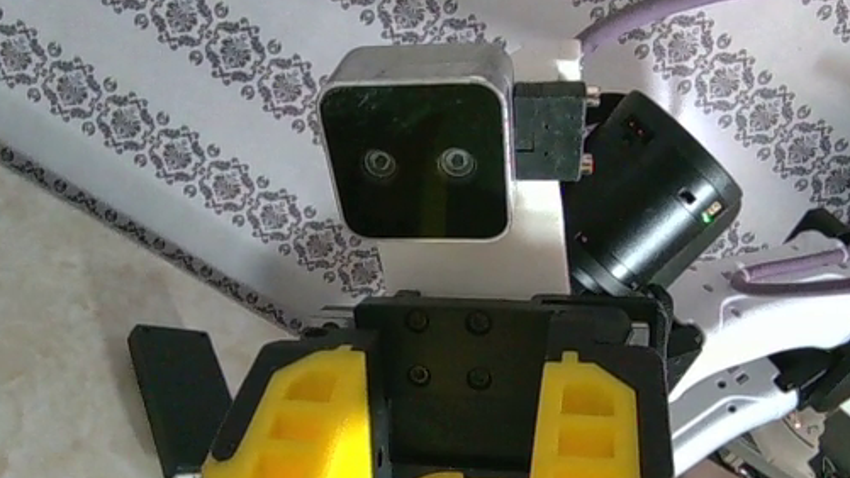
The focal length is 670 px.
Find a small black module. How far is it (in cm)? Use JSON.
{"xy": [182, 380], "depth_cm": 54.3}
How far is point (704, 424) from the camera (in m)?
0.46
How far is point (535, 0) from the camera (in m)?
0.64
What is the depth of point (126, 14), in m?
0.65
